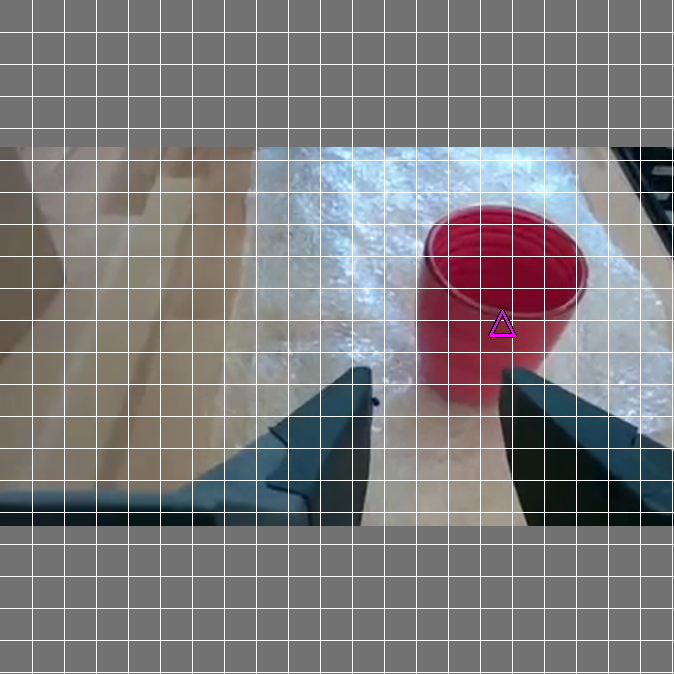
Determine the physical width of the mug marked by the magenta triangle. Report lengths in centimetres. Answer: 8.2 cm
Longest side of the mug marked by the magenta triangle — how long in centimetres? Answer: 11.9 cm
